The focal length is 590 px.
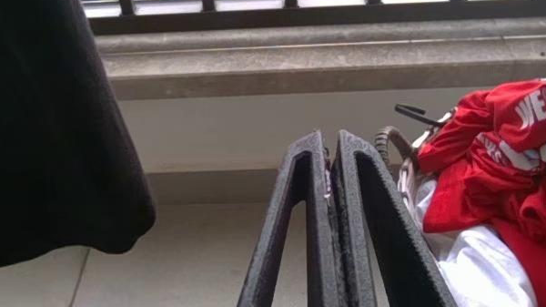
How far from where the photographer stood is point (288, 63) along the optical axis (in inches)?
34.75

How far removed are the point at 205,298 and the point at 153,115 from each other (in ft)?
0.97

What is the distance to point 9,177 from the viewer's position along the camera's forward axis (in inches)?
12.22

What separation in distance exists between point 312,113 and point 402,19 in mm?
198

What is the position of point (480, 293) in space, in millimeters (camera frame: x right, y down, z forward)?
(170, 117, 484)

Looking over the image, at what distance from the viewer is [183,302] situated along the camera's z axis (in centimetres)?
89.5

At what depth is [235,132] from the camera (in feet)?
3.13

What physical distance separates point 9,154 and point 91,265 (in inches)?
27.80

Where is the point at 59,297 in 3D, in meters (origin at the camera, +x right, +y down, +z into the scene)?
(-0.336, 0.226, 0.916)

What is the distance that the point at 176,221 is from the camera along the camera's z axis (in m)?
1.02

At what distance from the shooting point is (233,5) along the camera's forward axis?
0.91 meters

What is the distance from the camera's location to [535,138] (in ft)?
1.66

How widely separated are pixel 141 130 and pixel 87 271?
0.24 m

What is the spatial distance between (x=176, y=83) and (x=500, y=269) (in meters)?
0.55

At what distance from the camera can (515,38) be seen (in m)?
0.90

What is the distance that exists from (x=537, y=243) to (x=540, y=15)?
0.53 metres

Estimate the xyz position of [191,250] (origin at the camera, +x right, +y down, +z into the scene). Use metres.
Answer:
(-0.137, 0.161, 0.973)

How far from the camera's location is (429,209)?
57.0 centimetres
